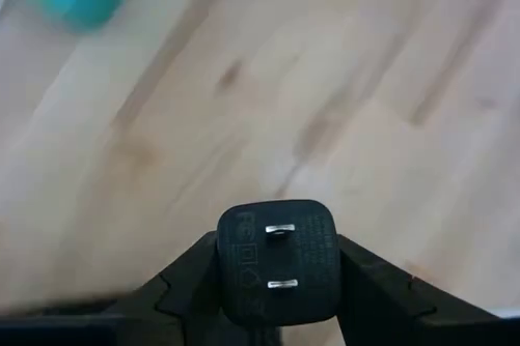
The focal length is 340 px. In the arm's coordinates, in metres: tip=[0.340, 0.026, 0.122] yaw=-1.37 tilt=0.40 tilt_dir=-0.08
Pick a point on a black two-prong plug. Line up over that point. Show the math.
Black two-prong plug: at (279, 258)
Going straight down, the gripper lands at: (275, 248)
Error right in the picture ≈ -0.004 m
Error up in the picture ≈ 0.001 m
Picture right, in the arm's axes = (cos(yaw), sin(yaw)) = (cos(-1.37), sin(-1.37)) = (0.199, -0.980)
Picture up, in the arm's axes = (-sin(yaw), cos(yaw)) = (0.980, 0.199)
Move = error right × picture right + error up × picture up = -0.004 × (0.199, -0.980) + 0.001 × (0.980, 0.199) = (0.000, 0.004) m
Goal = tip + move = (0.340, 0.026) + (0.000, 0.004) = (0.340, 0.030) m
Distance to move = √(0.000² + 0.004²) = 0.004 m
Already lined up (within 0.02 m)? 0.004 < 0.02, so yes
